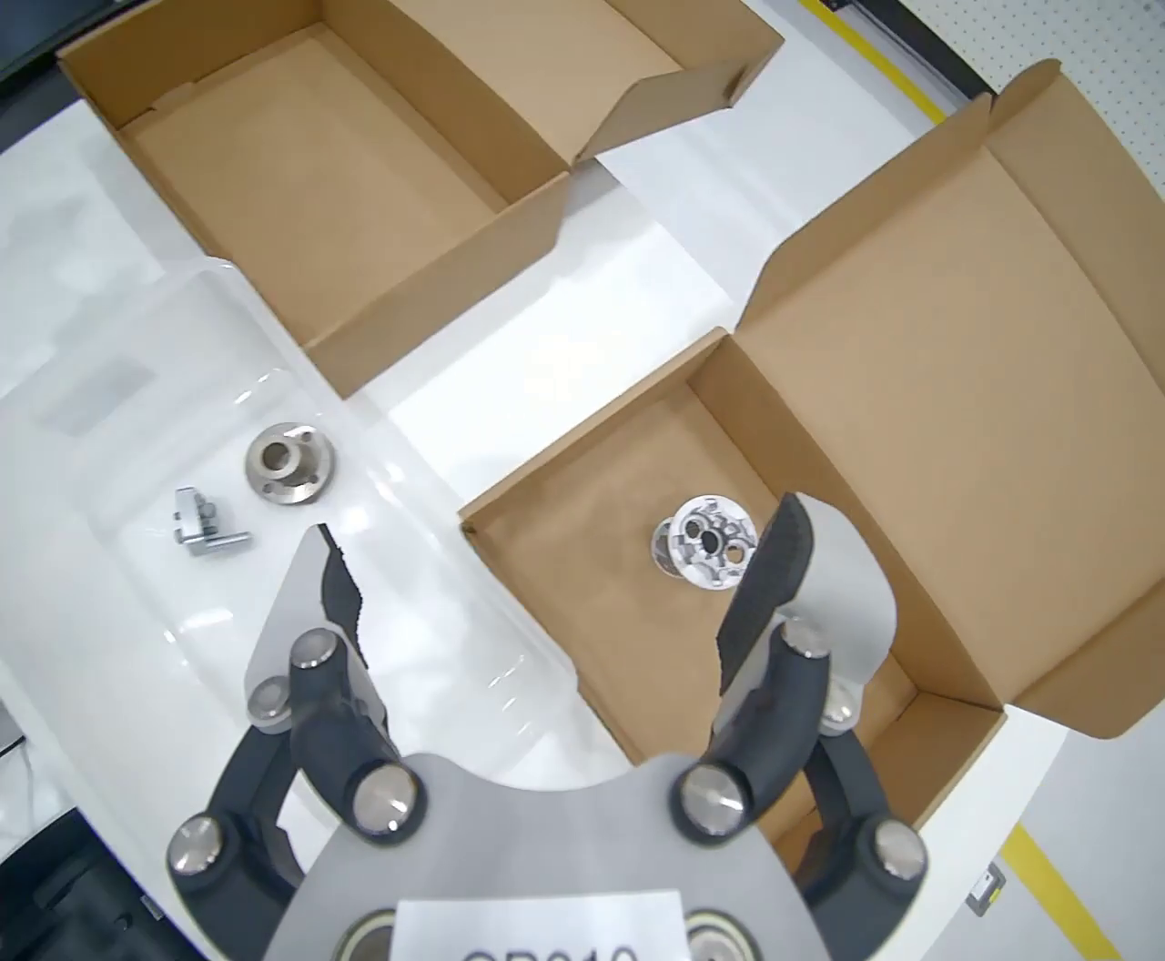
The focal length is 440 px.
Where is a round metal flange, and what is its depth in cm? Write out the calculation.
Location: (288, 459)
Edge pixels: (289, 422), (289, 504)
Span in pixels = 504 - 422 = 82 px
Physical span: about 5.4 cm
Depth = focal length * physical span / span in pixels = 440 * 5.4 / 82 = 29.0 cm
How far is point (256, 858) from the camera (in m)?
0.060
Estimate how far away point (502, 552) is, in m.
0.296
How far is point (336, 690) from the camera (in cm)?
7.1
